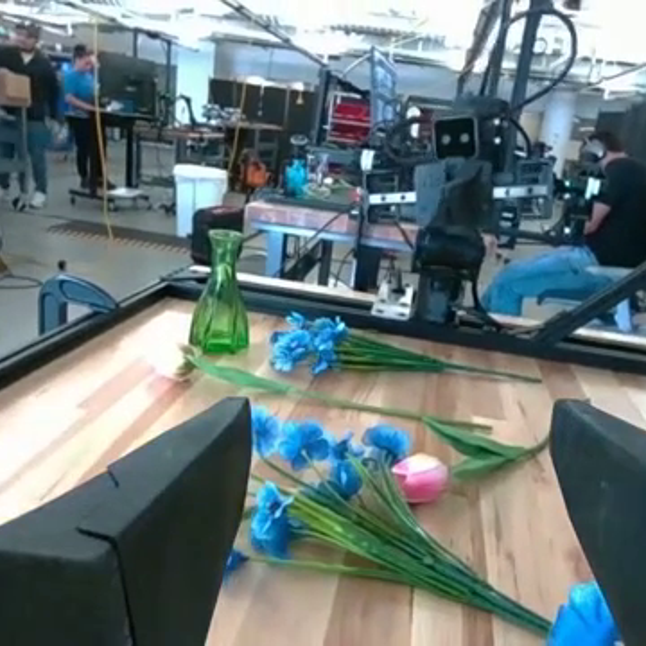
[INFO] fingertip move to the pink tulip located at column 420, row 474 (mm): right: 34, then down: 176, then forward: 246
[INFO] in-plane offset from the tool axis to the blue flower located at column 305, row 442 (mm): left: 46, then down: 161
[INFO] remaining stroke from the fingertips to the blue flower located at column 305, row 442 (mm): 263
